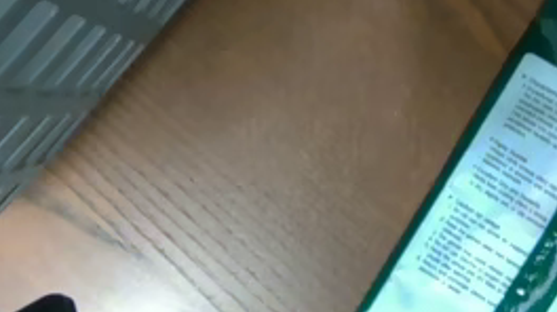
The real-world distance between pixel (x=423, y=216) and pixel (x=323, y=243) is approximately 49 millimetres.
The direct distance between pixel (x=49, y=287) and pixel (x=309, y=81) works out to 156 millimetres.
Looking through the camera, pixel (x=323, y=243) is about 334 millimetres away.
